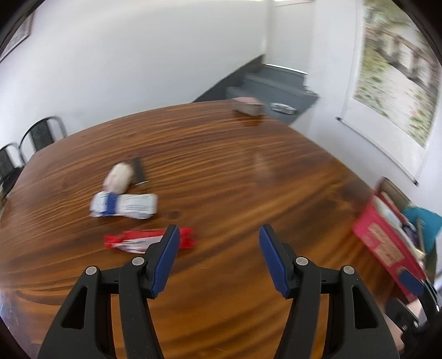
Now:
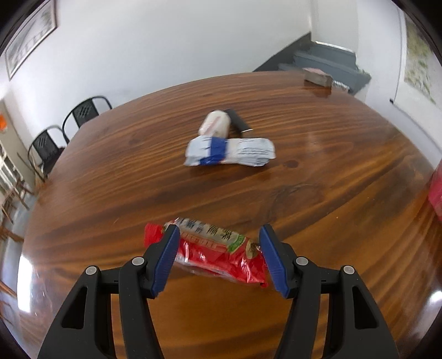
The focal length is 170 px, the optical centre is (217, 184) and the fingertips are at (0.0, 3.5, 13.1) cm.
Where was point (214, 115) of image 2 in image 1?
[116, 169]
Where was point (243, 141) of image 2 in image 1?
[129, 198]
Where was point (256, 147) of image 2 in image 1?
[138, 203]
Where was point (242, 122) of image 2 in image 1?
[142, 173]
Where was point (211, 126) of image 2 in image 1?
[112, 181]
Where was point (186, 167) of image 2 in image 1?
[94, 217]
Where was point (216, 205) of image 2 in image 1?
[109, 251]
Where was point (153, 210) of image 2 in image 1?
[72, 251]
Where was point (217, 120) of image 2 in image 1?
[117, 175]
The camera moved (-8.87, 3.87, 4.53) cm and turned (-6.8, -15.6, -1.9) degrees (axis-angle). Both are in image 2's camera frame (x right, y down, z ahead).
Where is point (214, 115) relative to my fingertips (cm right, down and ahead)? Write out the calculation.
Same point in image 1: (116, 169)
Lens distortion: too large to triangulate
Estimated depth ~ 23.2 cm
Right of the camera ~ -0.5 cm
Down from the camera ~ -10.0 cm
Offset = (right, down, depth) - fingertips = (-0.5, -10.0, 23.2) - (0.0, 3.5, 13.1) = (-0.5, -13.5, 10.1) cm
Between the fingers? no
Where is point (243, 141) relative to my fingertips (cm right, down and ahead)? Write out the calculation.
Same point in image 1: (129, 198)
Lens distortion: too large to triangulate
Estimated depth ~ 19.3 cm
Right of the camera ~ 3.0 cm
Down from the camera ~ -5.1 cm
Offset = (right, down, depth) - fingertips = (3.0, -5.1, 19.3) - (0.0, 3.5, 13.1) = (3.0, -8.6, 6.2) cm
Between the fingers? no
